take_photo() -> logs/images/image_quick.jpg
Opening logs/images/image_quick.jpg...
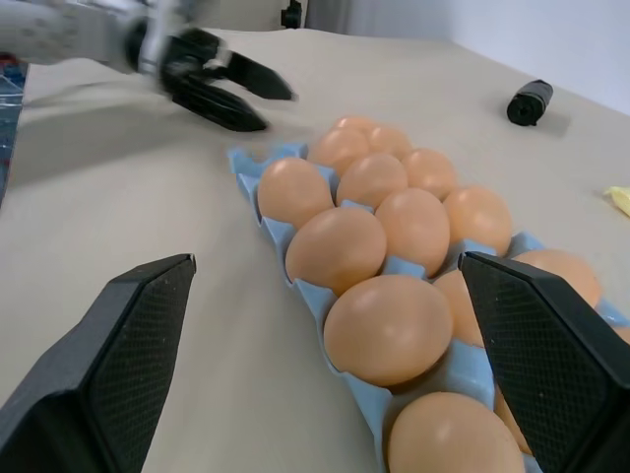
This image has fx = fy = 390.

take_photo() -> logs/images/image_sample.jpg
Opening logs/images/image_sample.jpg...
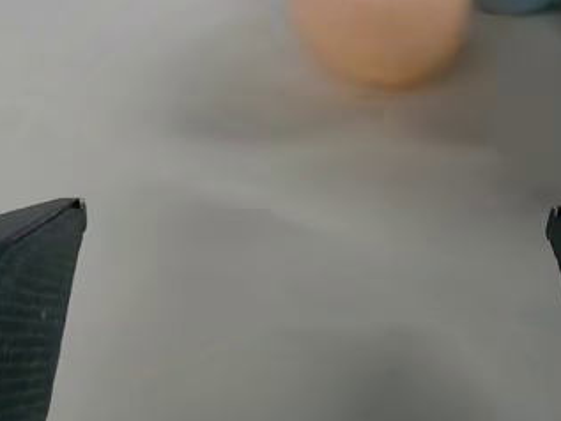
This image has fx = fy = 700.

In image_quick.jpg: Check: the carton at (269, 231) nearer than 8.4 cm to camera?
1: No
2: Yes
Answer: 1: No
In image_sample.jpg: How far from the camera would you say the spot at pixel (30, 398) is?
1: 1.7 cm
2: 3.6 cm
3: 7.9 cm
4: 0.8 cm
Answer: 3: 7.9 cm
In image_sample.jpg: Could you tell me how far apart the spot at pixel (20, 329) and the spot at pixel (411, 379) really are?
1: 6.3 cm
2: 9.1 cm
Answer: 1: 6.3 cm
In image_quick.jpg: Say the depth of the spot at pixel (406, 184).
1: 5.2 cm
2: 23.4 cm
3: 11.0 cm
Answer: 2: 23.4 cm
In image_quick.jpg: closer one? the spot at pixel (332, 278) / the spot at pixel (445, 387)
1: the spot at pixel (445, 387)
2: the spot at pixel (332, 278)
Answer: 1: the spot at pixel (445, 387)
